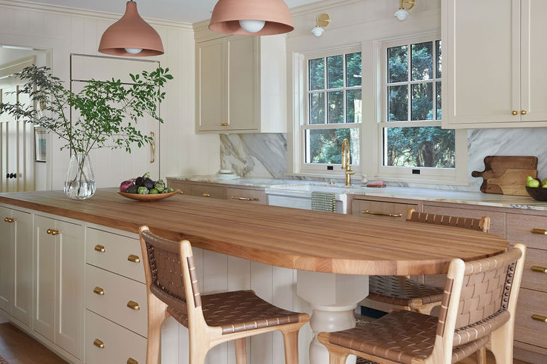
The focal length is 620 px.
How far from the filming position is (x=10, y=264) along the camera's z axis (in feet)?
13.1

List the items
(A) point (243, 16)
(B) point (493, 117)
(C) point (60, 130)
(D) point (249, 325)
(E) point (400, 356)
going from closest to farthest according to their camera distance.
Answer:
(E) point (400, 356)
(D) point (249, 325)
(A) point (243, 16)
(B) point (493, 117)
(C) point (60, 130)

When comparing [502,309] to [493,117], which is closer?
[502,309]

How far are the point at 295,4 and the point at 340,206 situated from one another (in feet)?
6.84

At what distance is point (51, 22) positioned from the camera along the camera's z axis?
561 centimetres

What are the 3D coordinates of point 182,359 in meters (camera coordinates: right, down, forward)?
(-0.37, 0.72, 2.53)

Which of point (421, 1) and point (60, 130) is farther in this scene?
point (60, 130)

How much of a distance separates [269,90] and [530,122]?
2.58 m

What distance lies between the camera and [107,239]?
2872 mm

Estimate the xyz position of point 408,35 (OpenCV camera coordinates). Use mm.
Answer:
(1011, -1100, 4584)

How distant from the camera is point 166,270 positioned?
6.91 feet

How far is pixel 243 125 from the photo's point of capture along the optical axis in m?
5.83

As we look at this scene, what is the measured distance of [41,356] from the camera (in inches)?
141

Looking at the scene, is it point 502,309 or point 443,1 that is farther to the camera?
point 443,1

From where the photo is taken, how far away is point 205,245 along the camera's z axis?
7.27 ft

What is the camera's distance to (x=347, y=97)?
17.1ft

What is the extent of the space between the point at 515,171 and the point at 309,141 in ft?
6.86

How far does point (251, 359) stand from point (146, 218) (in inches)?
30.8

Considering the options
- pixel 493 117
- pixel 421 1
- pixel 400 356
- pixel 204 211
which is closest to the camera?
pixel 400 356

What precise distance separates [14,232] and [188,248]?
242 cm

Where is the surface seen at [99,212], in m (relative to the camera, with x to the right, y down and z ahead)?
(-0.85, 0.15, 3.05)

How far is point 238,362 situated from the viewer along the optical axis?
8.14 ft

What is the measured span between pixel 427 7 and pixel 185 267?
326cm
